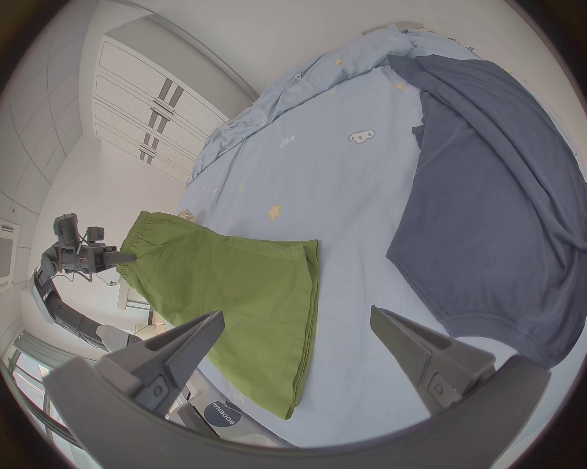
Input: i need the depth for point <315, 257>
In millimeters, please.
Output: 230 millimeters
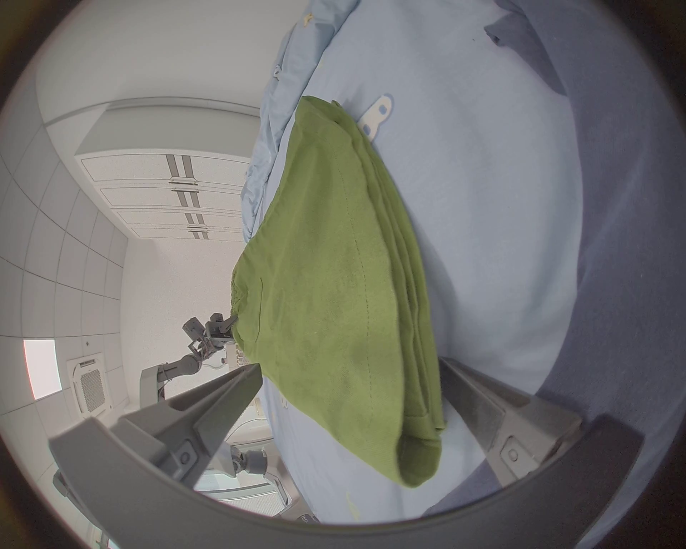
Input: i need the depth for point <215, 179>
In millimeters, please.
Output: 1157 millimeters
